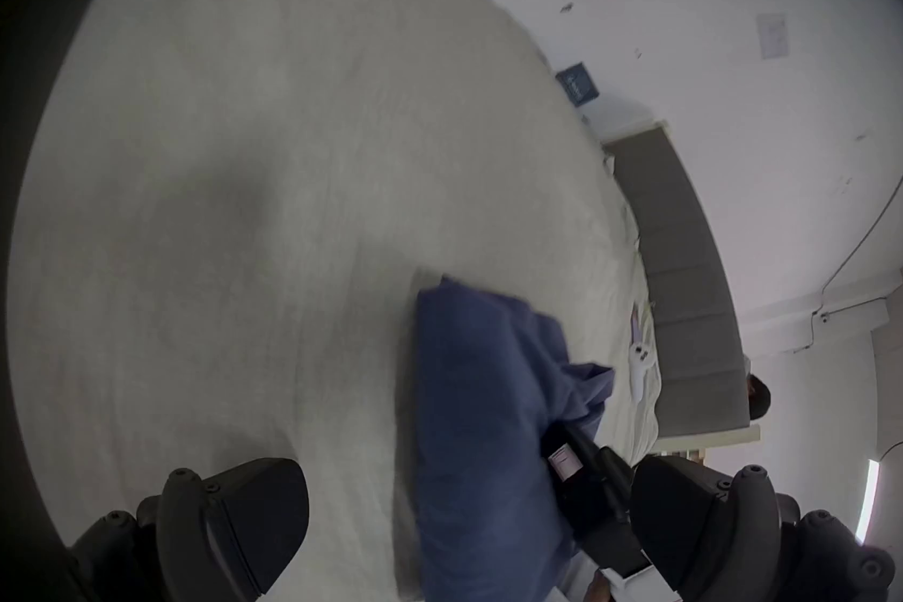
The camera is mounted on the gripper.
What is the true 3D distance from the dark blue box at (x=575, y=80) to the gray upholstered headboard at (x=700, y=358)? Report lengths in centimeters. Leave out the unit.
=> 103.5
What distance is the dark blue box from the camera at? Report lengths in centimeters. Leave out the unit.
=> 87.2
